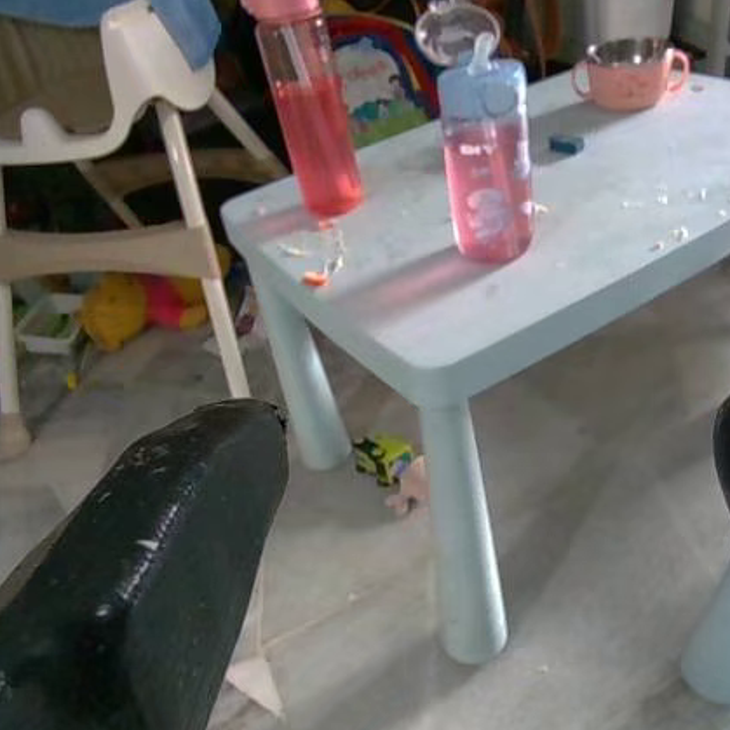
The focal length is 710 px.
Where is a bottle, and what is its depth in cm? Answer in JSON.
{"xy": [293, 39], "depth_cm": 73.5}
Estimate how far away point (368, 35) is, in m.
1.266
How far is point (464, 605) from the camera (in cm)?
81.4
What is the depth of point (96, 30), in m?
1.179
